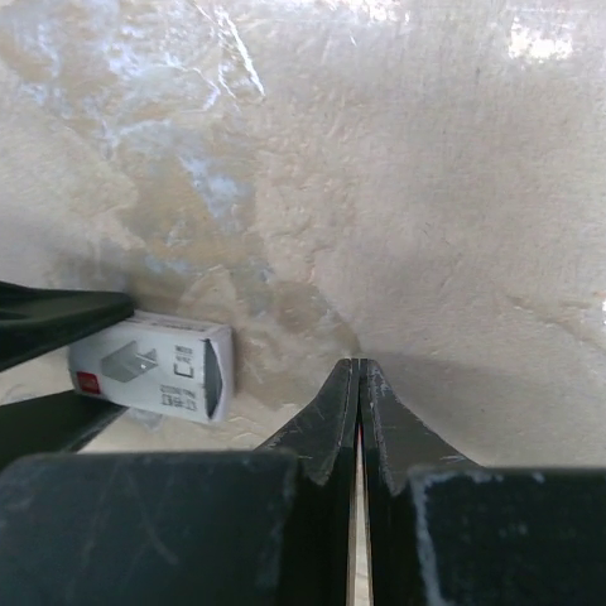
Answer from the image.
[request] Judging by the image, how wide do you think the tiny white cardboard staple box at (x=154, y=362) is? No need to be exact.
[reply] I'd estimate 33 mm.
[request] Distance of the tiny white cardboard staple box at (x=154, y=362) from the lens? No need to be exact.
[reply] Looks like 162 mm.
[request] Along whichever side is longest, how long is the tiny white cardboard staple box at (x=154, y=362)? No need to be exact.
[reply] Around 58 mm, longest side.
